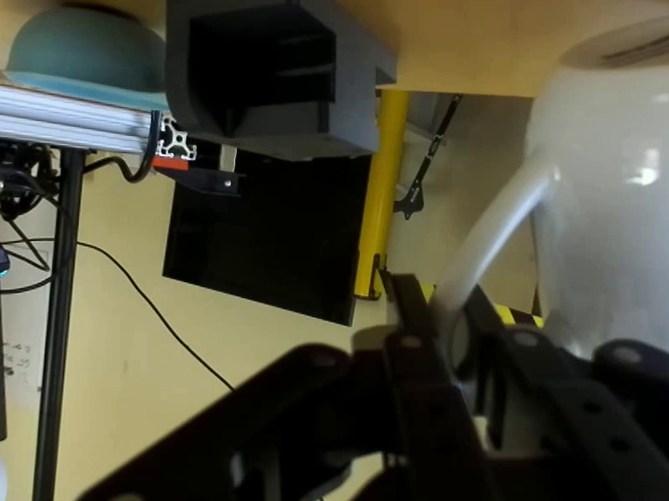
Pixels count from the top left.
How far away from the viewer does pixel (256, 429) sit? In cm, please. 10.0 cm
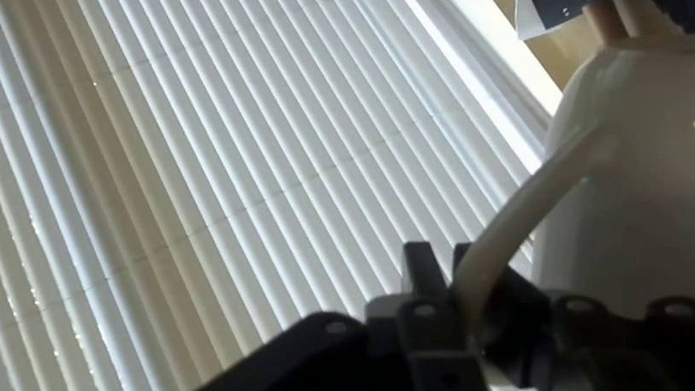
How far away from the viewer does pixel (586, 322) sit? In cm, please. 12.3 cm
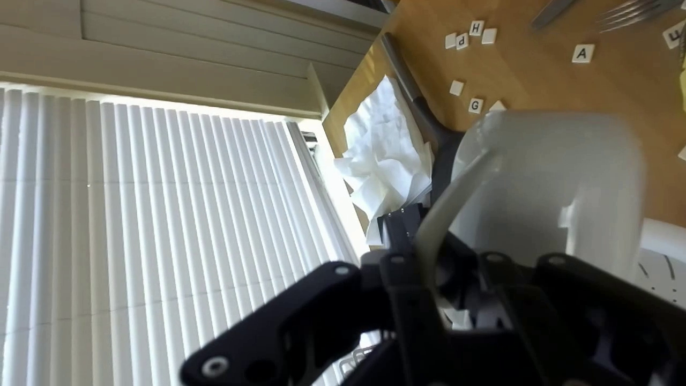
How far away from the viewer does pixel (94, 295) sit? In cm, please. 54.7 cm
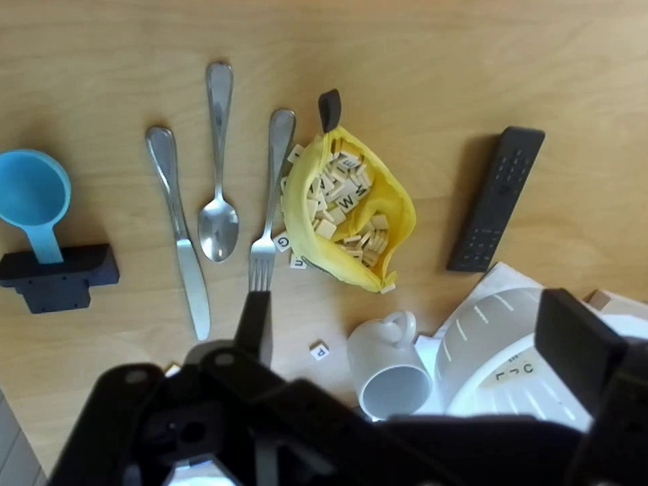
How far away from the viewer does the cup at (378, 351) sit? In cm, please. 54.5 cm
